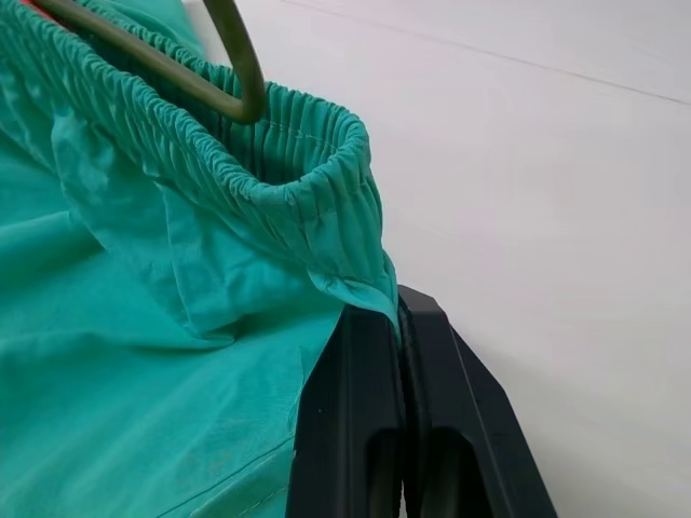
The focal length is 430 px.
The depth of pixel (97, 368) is 125 mm.
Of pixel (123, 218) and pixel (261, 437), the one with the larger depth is pixel (123, 218).
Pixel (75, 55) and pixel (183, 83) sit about 36 mm from each other.
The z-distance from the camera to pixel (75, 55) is 100 mm.
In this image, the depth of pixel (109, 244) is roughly 135 mm.
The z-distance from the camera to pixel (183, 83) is 87 mm.
